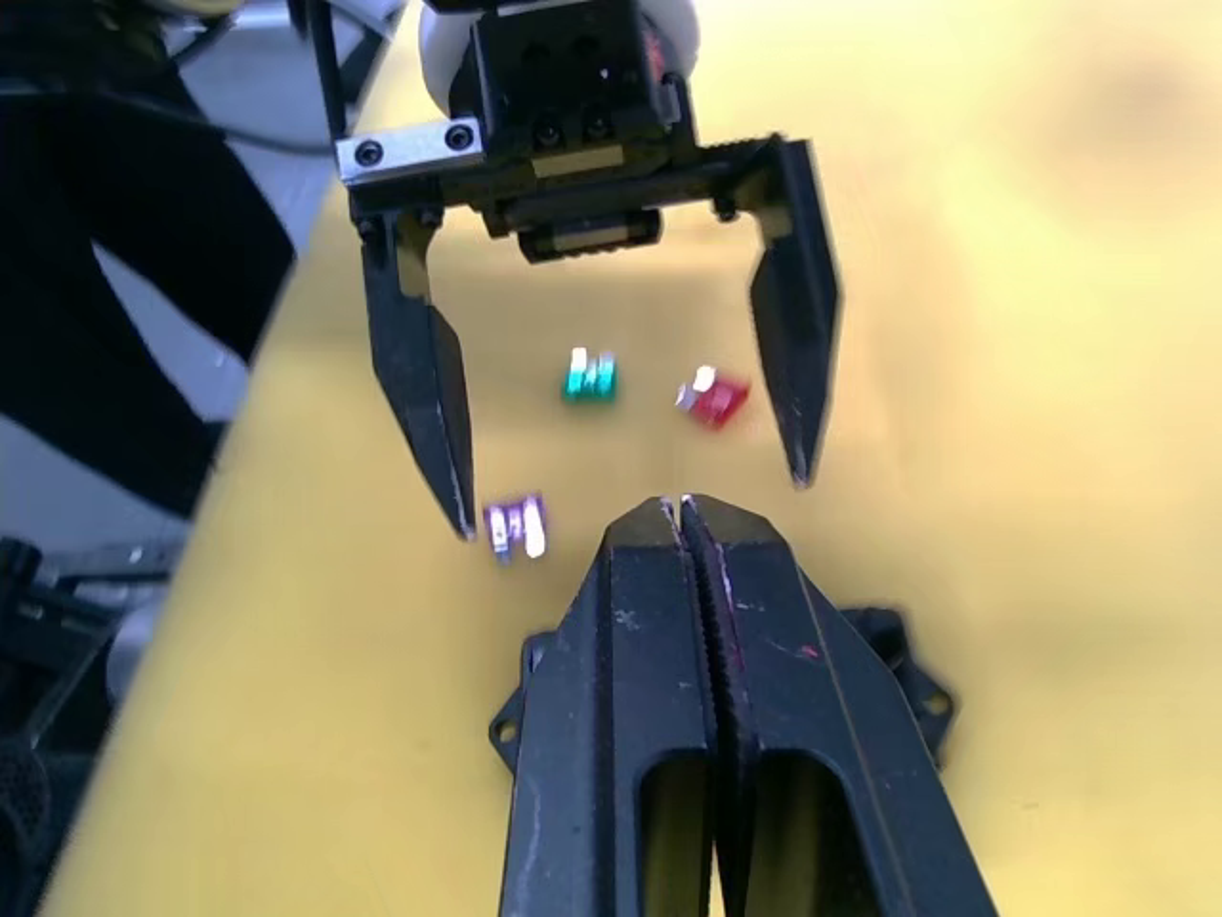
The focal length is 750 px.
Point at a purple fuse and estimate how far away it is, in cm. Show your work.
Pixel: (516, 520)
Edges: (489, 536), (543, 524)
Apparent span = √((543 − 489)² + (536 − 524)²) = 55 px
Physical span ≈ 1.7 cm
Distance = focal length × physical span / apparent span = 750 × 1.7 / 55 = 23.2 cm
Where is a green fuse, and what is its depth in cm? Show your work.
Pixel: (592, 377)
Edges: (568, 374), (615, 374)
Apparent span = 615 − 568 = 47 px
Physical span ≈ 1.6 cm
Distance = focal length × physical span / apparent span = 750 × 1.6 / 47 = 25.5 cm
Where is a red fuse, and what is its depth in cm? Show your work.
Pixel: (715, 396)
Edges: (693, 380), (735, 410)
Apparent span = √((735 − 693)² + (410 − 380)²) = 52 px
Physical span ≈ 1.7 cm
Distance = focal length × physical span / apparent span = 750 × 1.7 / 52 = 24.5 cm
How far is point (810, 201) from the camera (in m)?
0.165
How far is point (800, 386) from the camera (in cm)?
16.1
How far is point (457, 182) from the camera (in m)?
0.161
